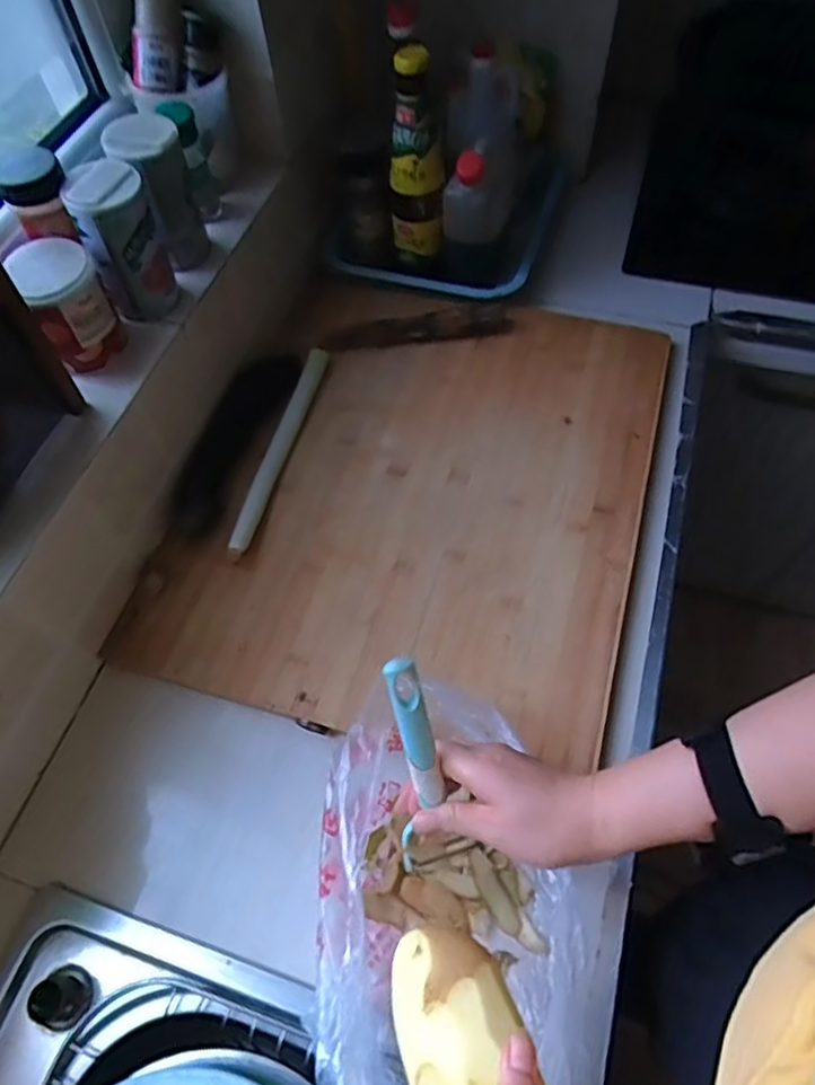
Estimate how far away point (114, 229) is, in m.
0.581
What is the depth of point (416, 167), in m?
0.752
